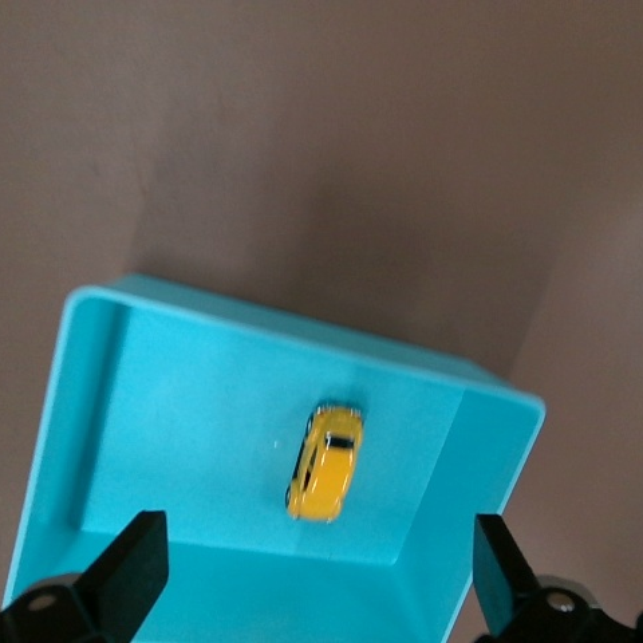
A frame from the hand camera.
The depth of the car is 420 mm.
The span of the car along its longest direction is 101 mm.
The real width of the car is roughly 47 mm.
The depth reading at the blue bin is 407 mm.
